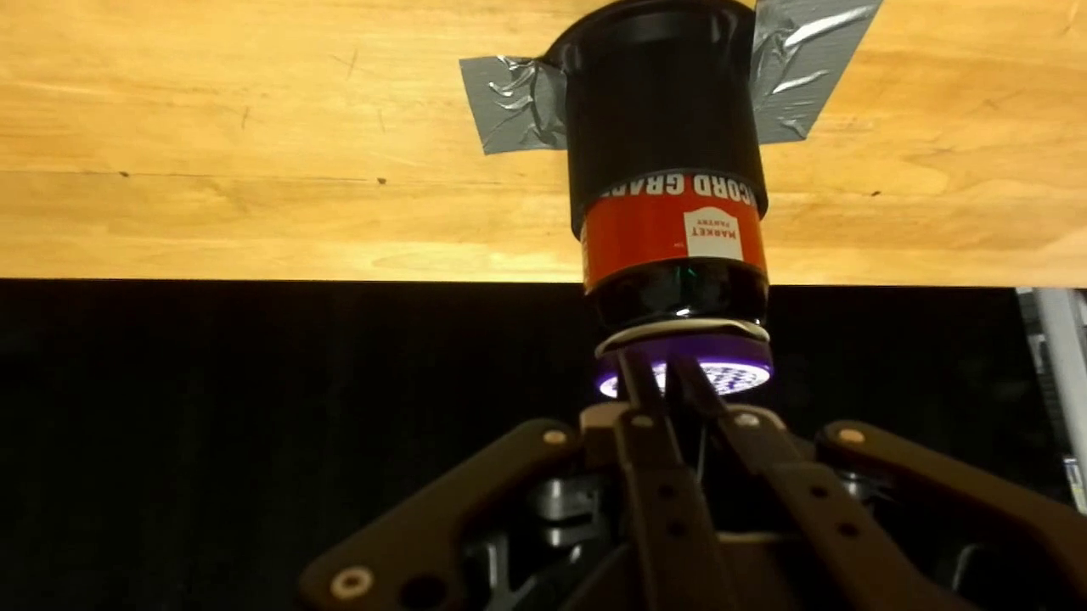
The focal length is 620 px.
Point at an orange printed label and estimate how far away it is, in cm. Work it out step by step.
Pixel: (669, 215)
Edge pixels: (581, 236), (759, 219)
Span in the image = √((759 - 581)² + (236 - 219)²) = 179 px
Physical span ≈ 6.5 cm
Depth = focal length × physical span / span in the image = 620 × 6.5 / 179 = 22.5 cm
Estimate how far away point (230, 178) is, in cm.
34.1
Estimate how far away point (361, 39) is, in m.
0.247
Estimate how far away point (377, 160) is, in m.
0.328
